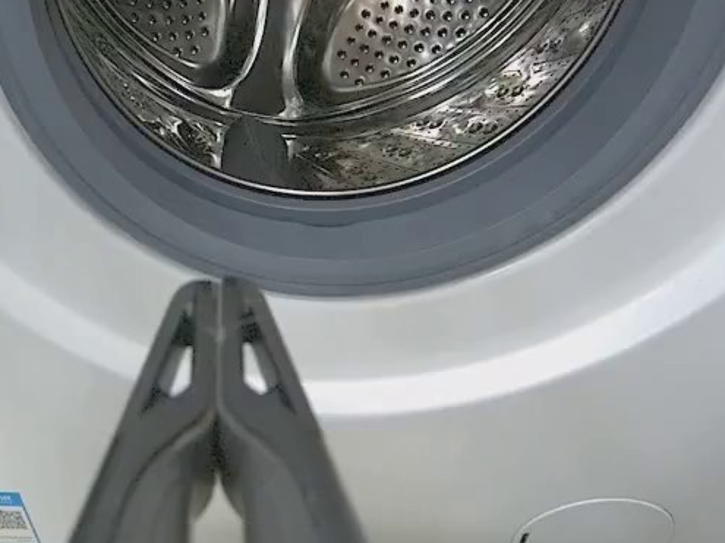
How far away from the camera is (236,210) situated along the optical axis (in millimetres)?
436

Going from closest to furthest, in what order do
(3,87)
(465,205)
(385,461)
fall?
(3,87)
(465,205)
(385,461)

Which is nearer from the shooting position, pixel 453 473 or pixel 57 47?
pixel 57 47

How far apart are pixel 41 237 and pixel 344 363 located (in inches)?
7.69

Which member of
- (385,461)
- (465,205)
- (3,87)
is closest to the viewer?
(3,87)

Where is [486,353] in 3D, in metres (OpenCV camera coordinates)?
(0.070, 0.049, 0.448)

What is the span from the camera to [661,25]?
0.348 m

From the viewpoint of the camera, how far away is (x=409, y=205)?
44.7 centimetres

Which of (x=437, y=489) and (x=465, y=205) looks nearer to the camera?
(x=465, y=205)

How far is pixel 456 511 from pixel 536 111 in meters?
0.279

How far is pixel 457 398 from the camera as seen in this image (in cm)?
44.9

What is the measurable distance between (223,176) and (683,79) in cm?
26.0

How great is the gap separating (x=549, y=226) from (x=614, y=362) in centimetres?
9.5

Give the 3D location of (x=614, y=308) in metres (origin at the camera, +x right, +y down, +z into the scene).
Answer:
(0.136, 0.021, 0.431)

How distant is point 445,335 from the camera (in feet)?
1.441

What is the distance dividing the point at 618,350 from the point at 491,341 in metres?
0.068

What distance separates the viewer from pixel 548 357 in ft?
1.453

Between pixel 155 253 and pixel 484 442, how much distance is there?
24.1 centimetres

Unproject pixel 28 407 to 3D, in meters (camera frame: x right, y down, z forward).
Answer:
(-0.213, 0.088, 0.428)

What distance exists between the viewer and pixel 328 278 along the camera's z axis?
406 millimetres

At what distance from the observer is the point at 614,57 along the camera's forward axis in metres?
0.382

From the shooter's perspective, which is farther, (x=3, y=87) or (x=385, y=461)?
(x=385, y=461)

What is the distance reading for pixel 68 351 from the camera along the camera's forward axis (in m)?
0.399
